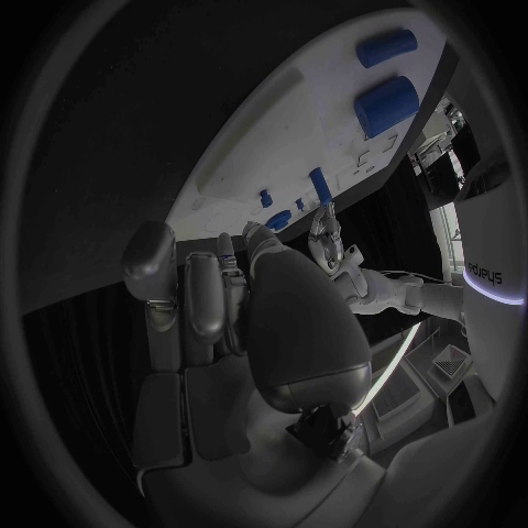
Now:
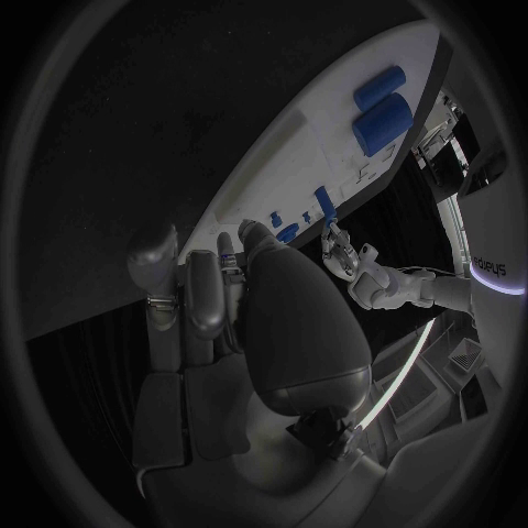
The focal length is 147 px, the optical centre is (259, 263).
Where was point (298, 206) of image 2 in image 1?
[291, 189]
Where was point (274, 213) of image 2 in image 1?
[264, 191]
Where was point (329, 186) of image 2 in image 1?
[326, 170]
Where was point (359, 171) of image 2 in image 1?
[358, 157]
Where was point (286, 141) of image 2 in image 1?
[281, 99]
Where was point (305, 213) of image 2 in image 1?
[298, 200]
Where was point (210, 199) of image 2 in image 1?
[192, 167]
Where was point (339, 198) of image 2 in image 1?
[334, 189]
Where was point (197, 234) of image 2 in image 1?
[178, 208]
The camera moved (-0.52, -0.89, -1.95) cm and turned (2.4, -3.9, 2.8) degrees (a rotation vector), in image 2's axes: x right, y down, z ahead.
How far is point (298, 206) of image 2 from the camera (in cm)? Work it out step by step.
In image 1: (291, 189)
Lens distortion: too large to triangulate
Estimated depth ≈ 21.0 cm
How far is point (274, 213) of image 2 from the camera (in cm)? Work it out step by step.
In image 1: (264, 191)
Lens distortion: too large to triangulate
Estimated depth ≈ 18.6 cm
